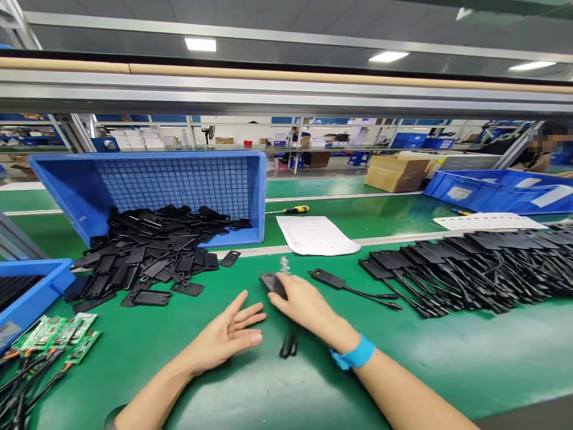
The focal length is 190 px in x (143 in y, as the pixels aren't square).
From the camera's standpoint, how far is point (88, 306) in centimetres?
31.4

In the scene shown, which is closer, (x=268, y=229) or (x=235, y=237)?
(x=235, y=237)

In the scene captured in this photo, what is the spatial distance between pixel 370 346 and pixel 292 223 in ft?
1.678

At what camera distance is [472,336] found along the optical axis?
0.414 meters

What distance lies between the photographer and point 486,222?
3.010 ft

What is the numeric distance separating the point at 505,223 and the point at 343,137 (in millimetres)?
5172

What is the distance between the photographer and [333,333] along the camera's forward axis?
0.281 m

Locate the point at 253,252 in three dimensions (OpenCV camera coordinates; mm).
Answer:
(-97, 142, 531)

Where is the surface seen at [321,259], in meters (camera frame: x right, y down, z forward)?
(0.089, 0.161, 0.540)

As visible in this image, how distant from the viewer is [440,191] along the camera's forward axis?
46.81 inches

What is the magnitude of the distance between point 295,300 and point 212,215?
47.2 cm

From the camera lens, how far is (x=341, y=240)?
2.104 feet

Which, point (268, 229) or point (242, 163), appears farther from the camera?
point (268, 229)

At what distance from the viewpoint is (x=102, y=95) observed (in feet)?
0.814

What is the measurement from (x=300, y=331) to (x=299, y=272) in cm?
16.4

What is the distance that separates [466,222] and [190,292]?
106.1 cm

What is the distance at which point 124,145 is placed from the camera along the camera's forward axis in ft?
8.922

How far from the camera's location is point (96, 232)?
1.402ft

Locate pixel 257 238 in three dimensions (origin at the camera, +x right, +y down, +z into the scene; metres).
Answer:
(-0.095, 0.099, 0.585)

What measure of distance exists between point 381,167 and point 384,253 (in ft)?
2.837
